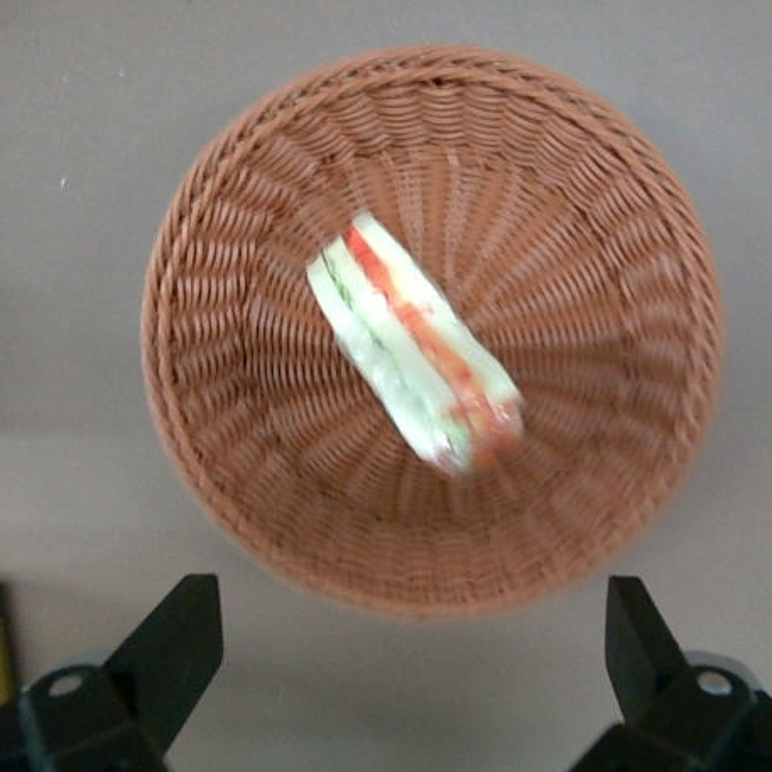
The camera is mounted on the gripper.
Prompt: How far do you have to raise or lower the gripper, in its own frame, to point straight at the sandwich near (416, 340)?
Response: up: 46 mm

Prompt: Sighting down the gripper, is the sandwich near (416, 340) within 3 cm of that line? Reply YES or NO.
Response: NO

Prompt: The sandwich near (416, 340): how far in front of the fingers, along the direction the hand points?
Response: approx. 133 mm

